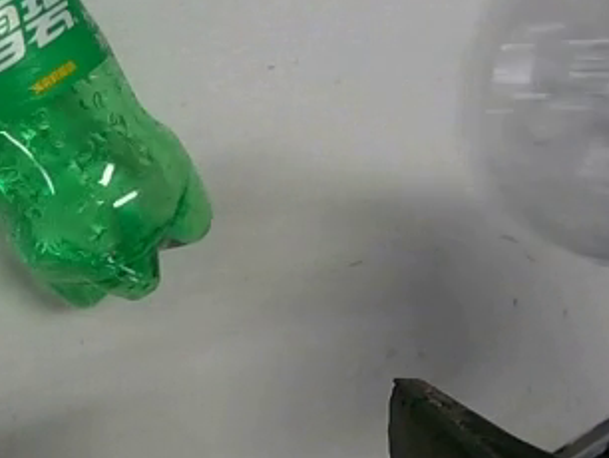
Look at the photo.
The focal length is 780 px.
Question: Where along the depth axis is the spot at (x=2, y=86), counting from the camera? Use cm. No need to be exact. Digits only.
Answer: 19

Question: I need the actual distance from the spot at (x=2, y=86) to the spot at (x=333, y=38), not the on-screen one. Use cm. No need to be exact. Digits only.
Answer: 18

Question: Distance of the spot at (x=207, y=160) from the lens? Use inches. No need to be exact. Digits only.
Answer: 12

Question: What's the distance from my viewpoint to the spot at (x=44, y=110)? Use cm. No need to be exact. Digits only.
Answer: 20

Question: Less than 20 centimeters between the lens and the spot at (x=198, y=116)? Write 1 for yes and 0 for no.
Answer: 0

